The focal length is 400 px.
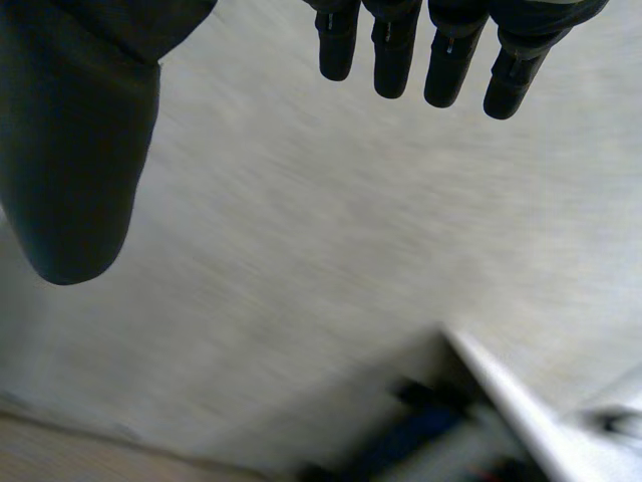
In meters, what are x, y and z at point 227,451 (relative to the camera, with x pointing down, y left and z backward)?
(0.632, 0.267, -1.162)

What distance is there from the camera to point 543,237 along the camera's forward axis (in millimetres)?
999

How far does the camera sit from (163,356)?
896 millimetres

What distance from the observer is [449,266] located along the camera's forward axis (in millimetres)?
971

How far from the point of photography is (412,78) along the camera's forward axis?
0.690m

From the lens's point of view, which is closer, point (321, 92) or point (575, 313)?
point (321, 92)

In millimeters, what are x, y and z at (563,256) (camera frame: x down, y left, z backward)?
(51, -665, -1062)

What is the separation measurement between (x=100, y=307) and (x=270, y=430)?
0.639m

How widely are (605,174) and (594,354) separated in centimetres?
80.6

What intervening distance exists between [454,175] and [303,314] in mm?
461

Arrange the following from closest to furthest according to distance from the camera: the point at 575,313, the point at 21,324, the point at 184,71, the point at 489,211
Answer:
the point at 184,71
the point at 21,324
the point at 489,211
the point at 575,313

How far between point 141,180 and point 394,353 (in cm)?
79.8

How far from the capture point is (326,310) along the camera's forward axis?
948 millimetres

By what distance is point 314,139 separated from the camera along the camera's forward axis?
2.321 feet

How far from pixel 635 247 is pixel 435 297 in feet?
2.057

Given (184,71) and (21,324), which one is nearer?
(184,71)

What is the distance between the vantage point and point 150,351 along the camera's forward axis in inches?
34.62

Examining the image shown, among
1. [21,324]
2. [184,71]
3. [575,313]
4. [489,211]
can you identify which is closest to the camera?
[184,71]

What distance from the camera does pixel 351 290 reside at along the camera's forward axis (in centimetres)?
93.3

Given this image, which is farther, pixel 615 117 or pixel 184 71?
pixel 615 117

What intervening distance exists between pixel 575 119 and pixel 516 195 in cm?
19.1

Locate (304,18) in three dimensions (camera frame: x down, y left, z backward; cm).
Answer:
(-33.4, 2.0, -60.0)

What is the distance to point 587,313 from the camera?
124.6 centimetres
